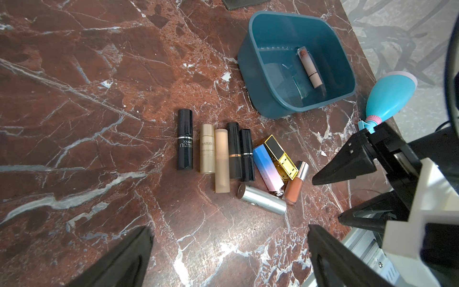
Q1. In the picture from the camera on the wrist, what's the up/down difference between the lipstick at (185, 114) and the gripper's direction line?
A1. Up: 2.2 centimeters.

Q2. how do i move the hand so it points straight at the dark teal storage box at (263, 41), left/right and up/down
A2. Right: 7.0 centimeters, up: 11.1 centimeters.

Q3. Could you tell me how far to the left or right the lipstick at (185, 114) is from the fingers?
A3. Left: 5.7 centimeters.

